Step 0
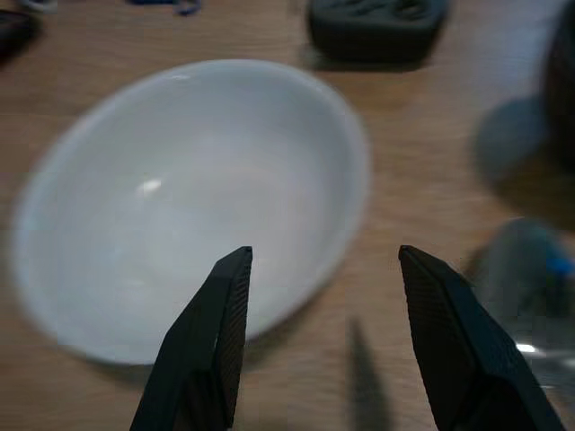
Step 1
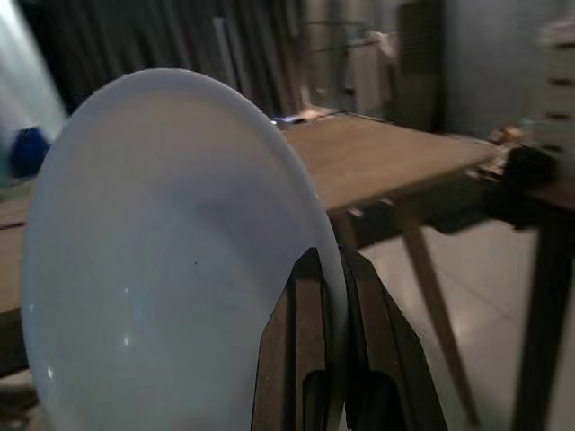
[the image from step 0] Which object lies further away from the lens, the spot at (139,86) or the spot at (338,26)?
The spot at (338,26)
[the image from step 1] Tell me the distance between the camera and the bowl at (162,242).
0.148 meters
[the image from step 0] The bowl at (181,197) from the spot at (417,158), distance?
0.135 meters
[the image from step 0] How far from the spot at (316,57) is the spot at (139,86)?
0.132 meters
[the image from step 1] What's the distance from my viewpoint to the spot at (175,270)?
0.146 meters
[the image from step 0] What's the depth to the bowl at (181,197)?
0.207 meters
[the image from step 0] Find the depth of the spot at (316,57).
0.269 meters
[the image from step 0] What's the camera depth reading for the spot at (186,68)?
0.200 meters
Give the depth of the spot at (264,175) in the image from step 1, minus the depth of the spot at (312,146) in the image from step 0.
-0.069 meters
